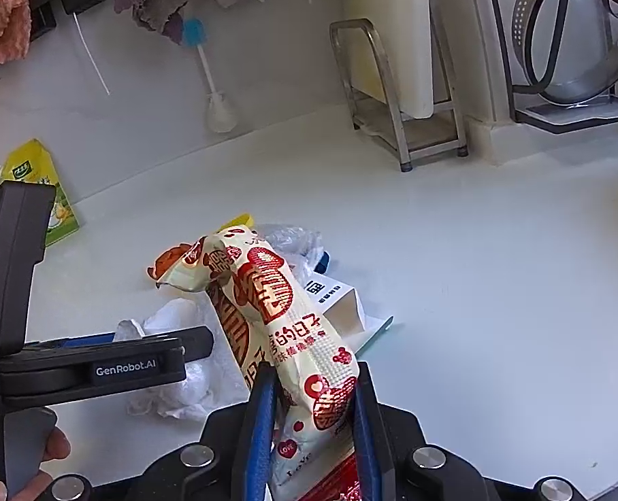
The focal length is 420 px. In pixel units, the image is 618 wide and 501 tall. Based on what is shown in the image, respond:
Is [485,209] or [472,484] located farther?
[485,209]

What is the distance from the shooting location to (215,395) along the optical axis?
0.741 feet

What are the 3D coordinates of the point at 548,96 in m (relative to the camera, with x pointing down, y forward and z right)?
(-0.156, 0.344, 0.233)

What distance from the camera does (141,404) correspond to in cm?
24.6

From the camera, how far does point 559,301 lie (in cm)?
22.6

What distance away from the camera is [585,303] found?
216mm

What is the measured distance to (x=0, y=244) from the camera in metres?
0.139

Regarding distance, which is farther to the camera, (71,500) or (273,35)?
(273,35)

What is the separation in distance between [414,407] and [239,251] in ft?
0.420

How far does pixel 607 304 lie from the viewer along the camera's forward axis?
209 mm

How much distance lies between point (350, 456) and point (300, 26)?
0.590m

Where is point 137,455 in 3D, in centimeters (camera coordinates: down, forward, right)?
(12.1, 21.4, -10.3)

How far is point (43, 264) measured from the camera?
553 mm

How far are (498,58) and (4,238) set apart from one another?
0.422m

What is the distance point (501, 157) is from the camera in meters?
0.397

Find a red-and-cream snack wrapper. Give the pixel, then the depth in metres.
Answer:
[280, 328], 0.112 metres

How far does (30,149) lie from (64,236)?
16.3 centimetres

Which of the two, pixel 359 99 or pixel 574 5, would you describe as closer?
pixel 574 5
